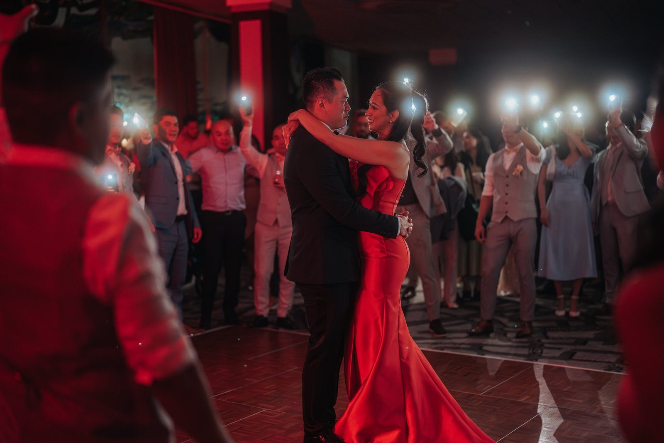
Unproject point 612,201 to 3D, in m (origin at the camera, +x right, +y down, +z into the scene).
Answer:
(2.42, -0.17, 5.61)

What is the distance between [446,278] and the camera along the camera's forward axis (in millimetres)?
6188

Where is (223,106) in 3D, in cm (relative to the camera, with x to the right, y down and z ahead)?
(-165, -175, 988)

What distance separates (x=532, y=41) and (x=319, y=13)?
484 centimetres

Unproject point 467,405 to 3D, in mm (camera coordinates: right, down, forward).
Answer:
(719, 974, 3438)

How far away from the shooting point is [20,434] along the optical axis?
115cm

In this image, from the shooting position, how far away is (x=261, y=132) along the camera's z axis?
7.71 meters

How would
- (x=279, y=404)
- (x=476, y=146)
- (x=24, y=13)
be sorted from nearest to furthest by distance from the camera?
(x=24, y=13) → (x=279, y=404) → (x=476, y=146)

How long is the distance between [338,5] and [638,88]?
7.17 meters

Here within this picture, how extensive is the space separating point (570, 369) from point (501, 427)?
3.88 ft

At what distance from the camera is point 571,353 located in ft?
14.6

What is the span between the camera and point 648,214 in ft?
3.16

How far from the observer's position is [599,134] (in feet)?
25.5

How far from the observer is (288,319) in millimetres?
5367

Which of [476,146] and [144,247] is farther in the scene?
[476,146]

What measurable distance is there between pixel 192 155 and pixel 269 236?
0.93 meters

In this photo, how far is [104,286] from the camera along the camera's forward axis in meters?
1.03

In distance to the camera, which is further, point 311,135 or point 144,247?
point 311,135

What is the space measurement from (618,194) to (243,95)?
326cm

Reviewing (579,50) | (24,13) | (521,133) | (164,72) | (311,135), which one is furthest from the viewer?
(579,50)

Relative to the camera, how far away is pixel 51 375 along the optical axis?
1.09 m

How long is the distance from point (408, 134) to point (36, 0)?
4516 millimetres
